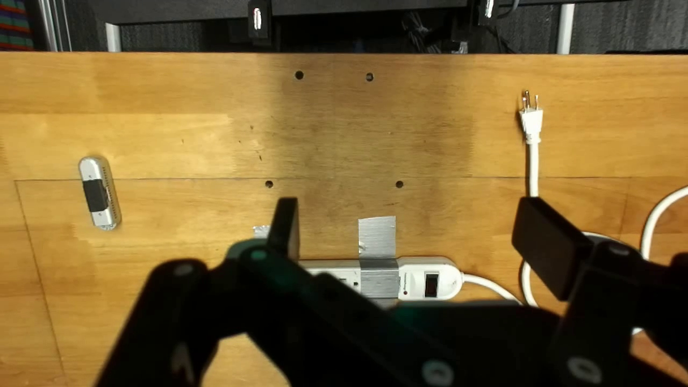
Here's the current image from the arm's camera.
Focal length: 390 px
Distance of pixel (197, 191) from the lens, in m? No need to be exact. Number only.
0.49
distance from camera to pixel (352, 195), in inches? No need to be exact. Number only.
19
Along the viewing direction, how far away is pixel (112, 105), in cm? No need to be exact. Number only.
46
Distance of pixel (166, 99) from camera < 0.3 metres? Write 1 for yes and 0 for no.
0
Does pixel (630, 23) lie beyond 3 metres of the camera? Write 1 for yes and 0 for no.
0
